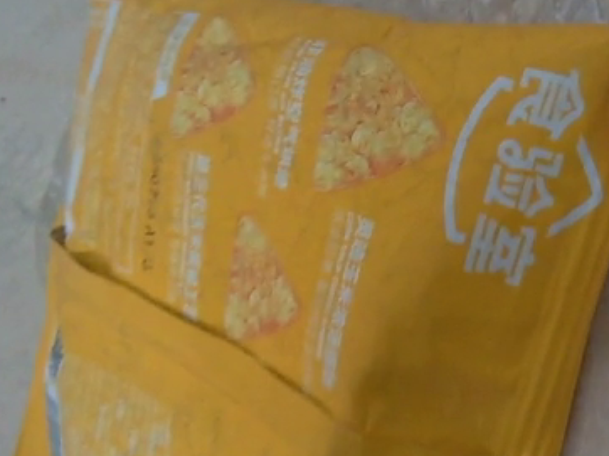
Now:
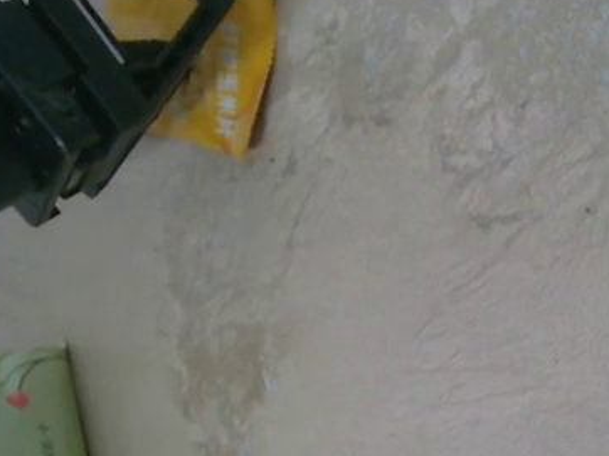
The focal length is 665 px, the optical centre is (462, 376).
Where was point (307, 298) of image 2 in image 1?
out of view
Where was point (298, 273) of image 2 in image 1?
out of view
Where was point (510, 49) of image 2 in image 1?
out of view
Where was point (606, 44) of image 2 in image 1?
out of view
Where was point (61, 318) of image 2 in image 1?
out of view
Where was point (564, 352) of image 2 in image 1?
out of view
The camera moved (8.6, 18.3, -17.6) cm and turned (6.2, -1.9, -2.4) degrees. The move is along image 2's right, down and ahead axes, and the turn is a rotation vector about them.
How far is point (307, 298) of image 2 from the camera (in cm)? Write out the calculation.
Match in image 1: out of view, so can't triangulate
Depth ~ 28.6 cm
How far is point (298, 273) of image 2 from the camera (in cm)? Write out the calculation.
Match in image 1: out of view, so can't triangulate
Depth ~ 28.8 cm
